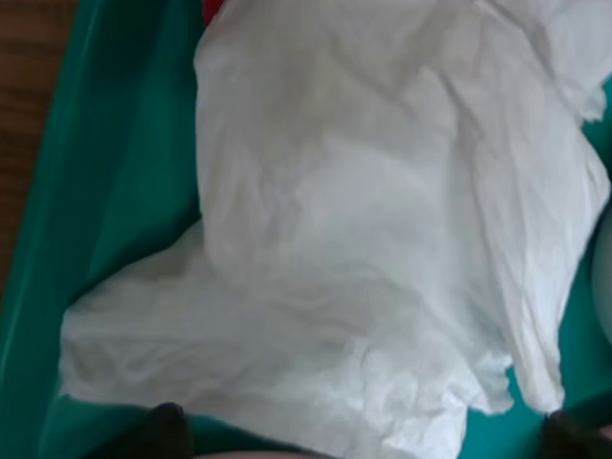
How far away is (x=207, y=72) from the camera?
0.12 metres

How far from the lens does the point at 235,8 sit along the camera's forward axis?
0.385 ft

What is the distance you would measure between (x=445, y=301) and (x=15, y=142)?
0.12m

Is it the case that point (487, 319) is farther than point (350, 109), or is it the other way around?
point (487, 319)

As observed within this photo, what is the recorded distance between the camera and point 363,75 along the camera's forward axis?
0.367 feet

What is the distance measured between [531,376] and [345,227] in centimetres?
6.3

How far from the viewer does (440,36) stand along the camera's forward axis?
0.350 ft

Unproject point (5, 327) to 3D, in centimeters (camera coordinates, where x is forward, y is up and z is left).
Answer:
(15.3, -2.7, 8.1)

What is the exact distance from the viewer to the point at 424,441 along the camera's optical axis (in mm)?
168

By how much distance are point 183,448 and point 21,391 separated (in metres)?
0.10

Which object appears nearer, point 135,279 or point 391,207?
point 391,207

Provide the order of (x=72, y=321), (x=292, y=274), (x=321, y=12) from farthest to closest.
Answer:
(x=72, y=321) > (x=292, y=274) > (x=321, y=12)

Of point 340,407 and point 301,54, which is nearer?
point 301,54

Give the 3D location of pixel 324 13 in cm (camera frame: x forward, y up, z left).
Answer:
(10.8, 4.4, -0.4)

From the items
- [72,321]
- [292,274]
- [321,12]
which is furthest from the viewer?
[72,321]

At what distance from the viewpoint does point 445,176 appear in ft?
0.40

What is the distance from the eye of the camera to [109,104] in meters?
0.14

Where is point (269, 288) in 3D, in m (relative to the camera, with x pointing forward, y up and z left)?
(0.139, -0.015, 0.009)

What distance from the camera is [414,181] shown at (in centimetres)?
12.3

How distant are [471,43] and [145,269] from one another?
10.5 cm

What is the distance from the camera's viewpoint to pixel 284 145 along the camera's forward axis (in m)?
0.12

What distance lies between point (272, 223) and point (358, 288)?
0.097ft
